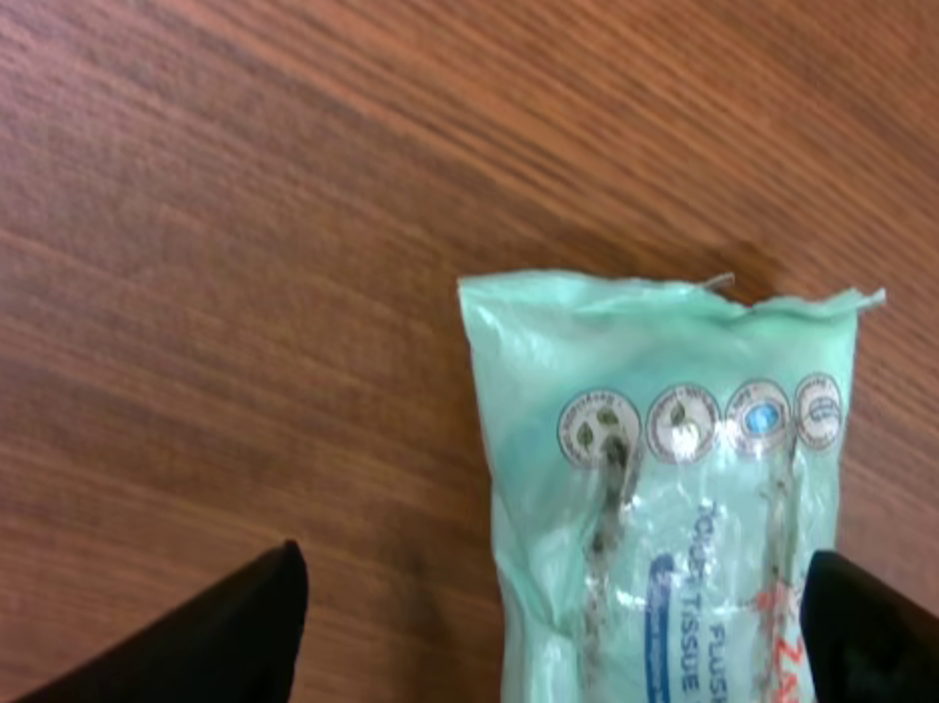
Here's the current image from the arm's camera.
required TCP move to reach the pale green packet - Right by 0.018 m / up by 0.021 m / forward by 0.019 m
